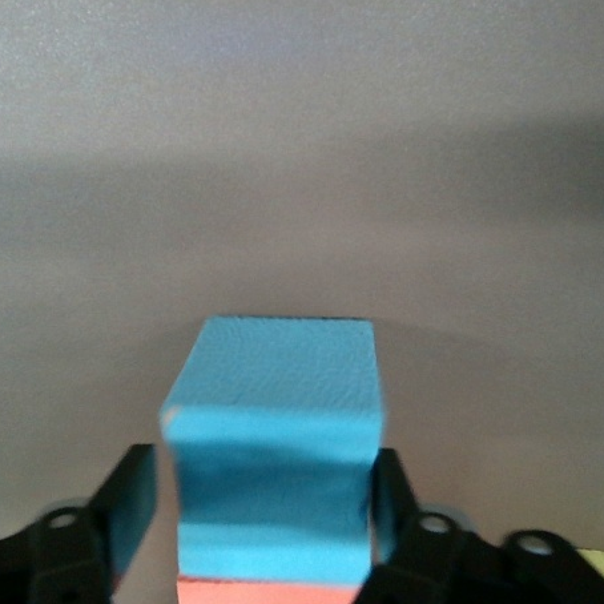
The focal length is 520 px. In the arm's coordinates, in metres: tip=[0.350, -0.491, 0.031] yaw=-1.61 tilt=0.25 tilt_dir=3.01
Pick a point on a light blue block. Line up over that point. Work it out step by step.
Light blue block: pixel (272, 451)
Going straight down, the gripper lands at: (263, 485)
Offset right in the picture: about 0.005 m
Offset up in the picture: about 0.027 m
Picture right, in the arm's axes = (cos(yaw), sin(yaw)) = (cos(-1.61), sin(-1.61)) = (-0.039, -0.999)
Picture up, in the arm's axes = (-sin(yaw), cos(yaw)) = (0.999, -0.039)
Move = offset right * picture right + offset up * picture up = 0.005 * (-0.039, -0.999) + 0.027 * (0.999, -0.039) = (0.027, -0.006) m
New position = tip + move = (0.350, -0.491) + (0.027, -0.006) = (0.377, -0.497) m
Distance to move = sqrt(0.027^2 + (-0.006)^2) = 0.028 m
Lined up to begin with (within 0.02 m)? 0.028 >= 0.02, so no
